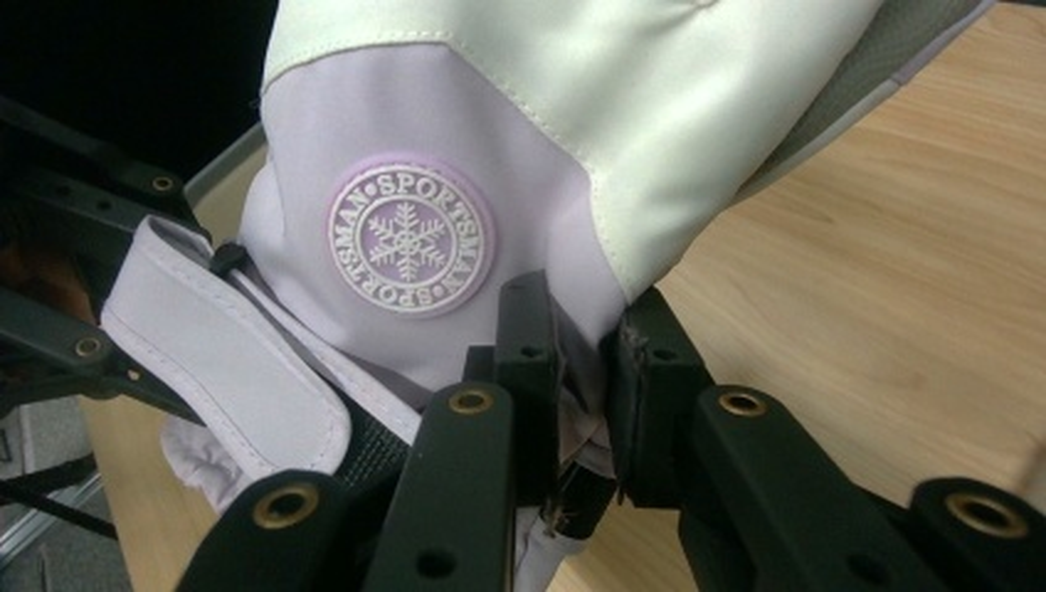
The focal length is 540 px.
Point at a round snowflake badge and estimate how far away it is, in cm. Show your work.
Position in the image: (408, 228)
Opposite edges: (331, 236), (492, 236)
Apparent span = 492 - 331 = 161 px
Real span: about 2.6 cm
Distance = focal length * real span / apparent span = 540 * 2.6 / 161 = 8.7 cm
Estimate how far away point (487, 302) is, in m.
0.09
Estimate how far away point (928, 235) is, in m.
0.26
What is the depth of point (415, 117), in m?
0.08
